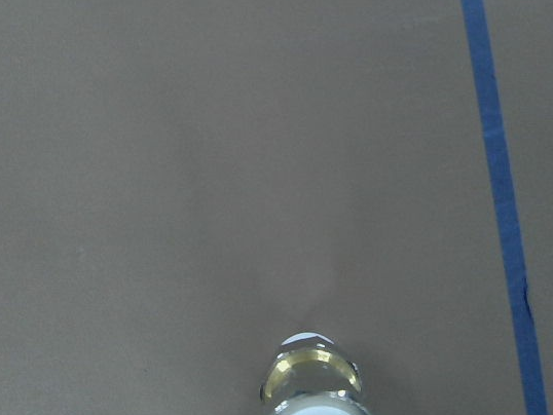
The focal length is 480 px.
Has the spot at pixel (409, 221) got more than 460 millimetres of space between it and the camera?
nope

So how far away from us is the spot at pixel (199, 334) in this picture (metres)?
0.225 metres

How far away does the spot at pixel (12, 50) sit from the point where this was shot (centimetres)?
22.2 centimetres

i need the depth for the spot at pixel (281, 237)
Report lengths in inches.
8.8 inches

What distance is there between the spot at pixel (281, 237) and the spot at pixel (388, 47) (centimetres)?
10.2 centimetres

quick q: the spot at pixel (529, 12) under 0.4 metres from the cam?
yep

